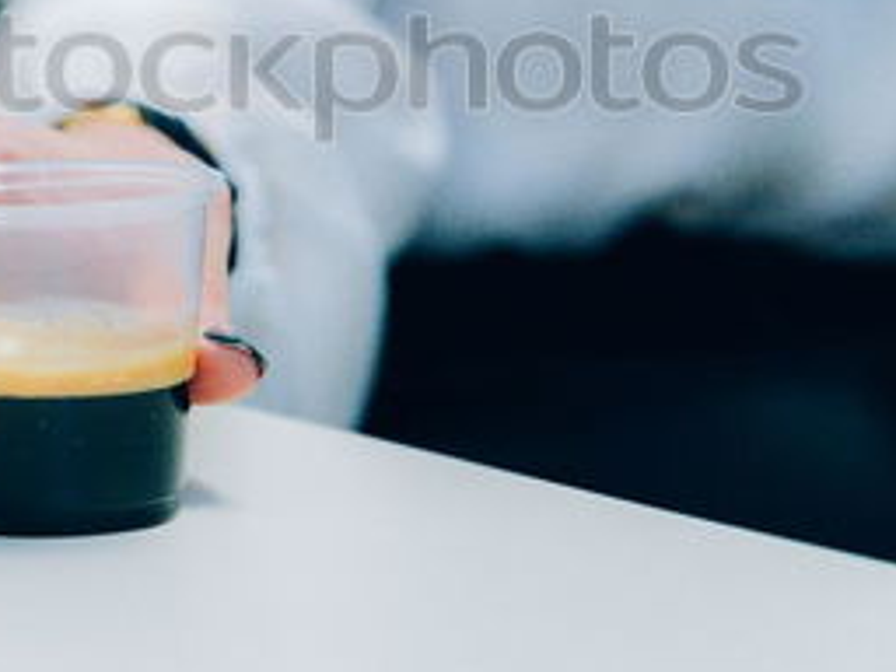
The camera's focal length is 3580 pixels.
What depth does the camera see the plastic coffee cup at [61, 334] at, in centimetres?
About 67.7cm
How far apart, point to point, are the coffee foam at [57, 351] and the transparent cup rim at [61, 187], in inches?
About 1.8in
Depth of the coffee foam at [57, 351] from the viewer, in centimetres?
About 67.2cm
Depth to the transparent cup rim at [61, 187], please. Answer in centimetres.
About 70.6cm
